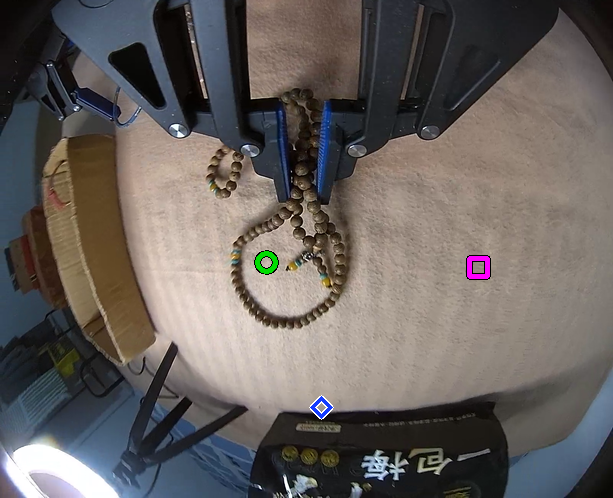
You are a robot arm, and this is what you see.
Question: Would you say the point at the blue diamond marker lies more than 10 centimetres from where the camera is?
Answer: yes

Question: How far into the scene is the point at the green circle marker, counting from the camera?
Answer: approx. 16.1 centimetres

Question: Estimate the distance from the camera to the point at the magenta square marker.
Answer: approx. 12.0 centimetres

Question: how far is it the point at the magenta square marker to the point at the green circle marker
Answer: approx. 14.2 centimetres

